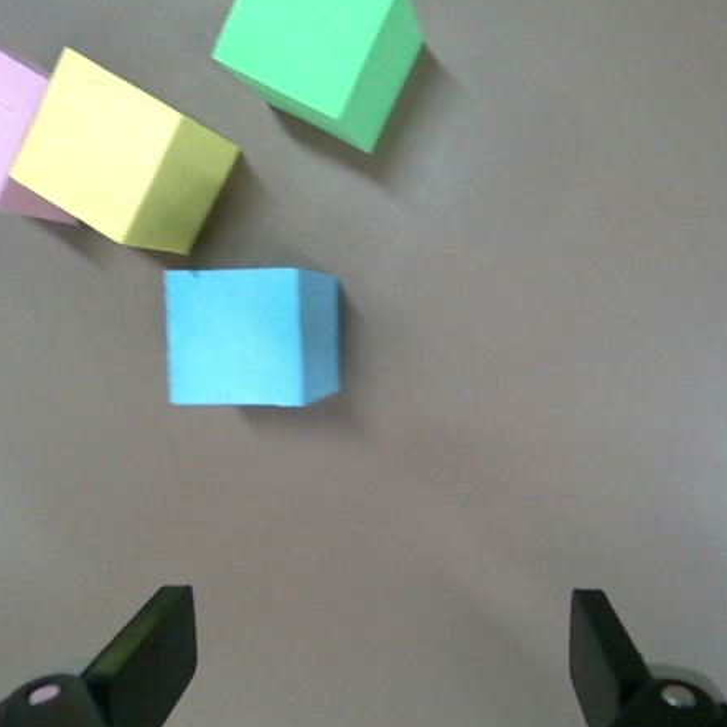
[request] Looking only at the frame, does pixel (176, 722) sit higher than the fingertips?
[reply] No
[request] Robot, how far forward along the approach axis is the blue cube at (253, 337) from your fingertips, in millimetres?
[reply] 116 millimetres
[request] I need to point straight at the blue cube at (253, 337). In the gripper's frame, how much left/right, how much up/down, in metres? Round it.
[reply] Left 0.06 metres; up 0.07 metres
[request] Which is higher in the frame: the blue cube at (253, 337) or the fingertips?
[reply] The blue cube at (253, 337)
